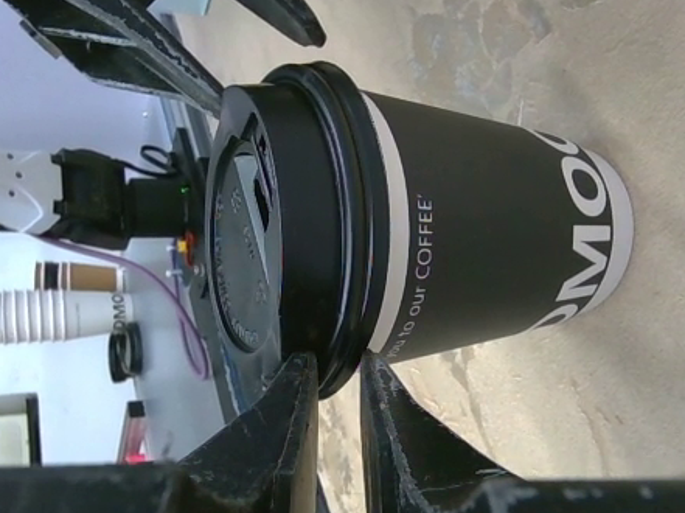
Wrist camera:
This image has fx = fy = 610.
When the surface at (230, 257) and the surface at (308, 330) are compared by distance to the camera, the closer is the surface at (308, 330).
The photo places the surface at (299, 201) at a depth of 13.0 cm.
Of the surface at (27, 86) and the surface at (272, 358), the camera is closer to the surface at (272, 358).
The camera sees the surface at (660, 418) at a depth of 18.4 cm.
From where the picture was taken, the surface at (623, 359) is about 19.6 cm away.
